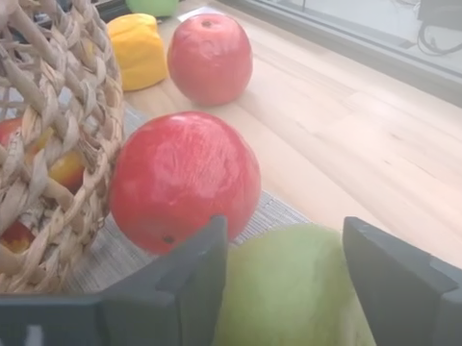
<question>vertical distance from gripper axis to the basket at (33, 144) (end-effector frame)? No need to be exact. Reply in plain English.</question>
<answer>About 1 inch up.</answer>
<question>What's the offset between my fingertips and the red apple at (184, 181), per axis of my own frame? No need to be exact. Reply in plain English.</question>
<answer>2 inches to the left, 0 inches up and 1 inch forward in the hand's frame.</answer>
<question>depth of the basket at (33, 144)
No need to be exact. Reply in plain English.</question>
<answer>Roughly 4 inches from the viewpoint.</answer>
